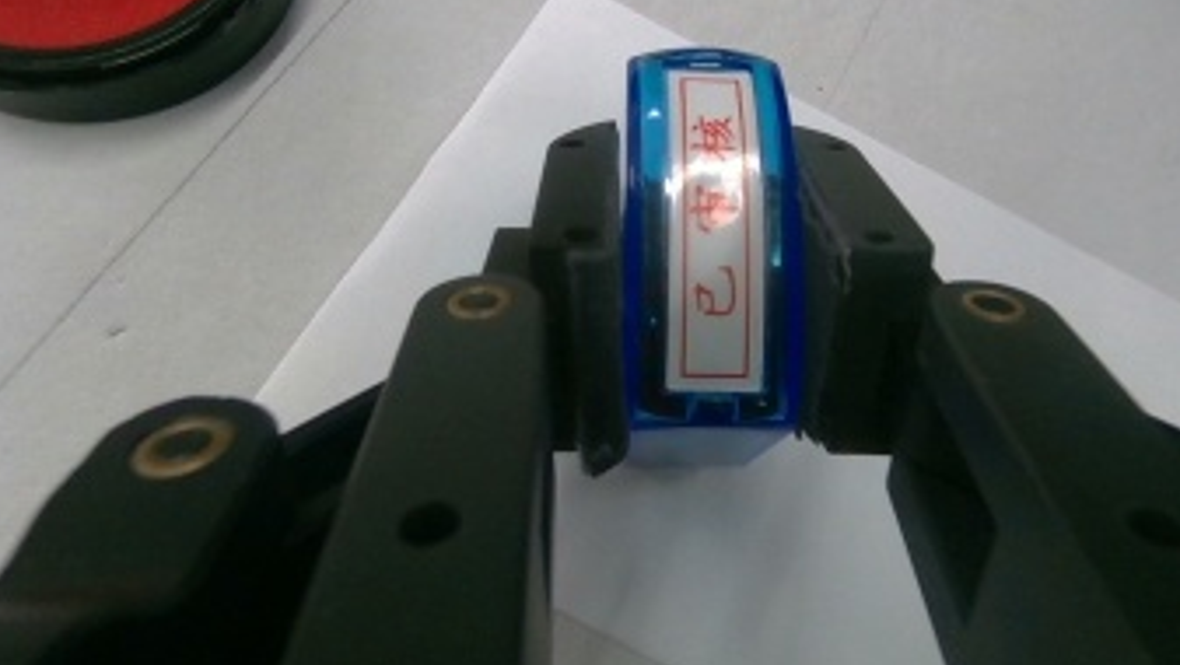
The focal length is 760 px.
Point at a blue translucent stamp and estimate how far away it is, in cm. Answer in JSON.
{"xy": [712, 225], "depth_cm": 9.8}
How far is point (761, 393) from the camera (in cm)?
9.8
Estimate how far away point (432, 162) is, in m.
0.137
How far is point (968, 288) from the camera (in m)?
0.082
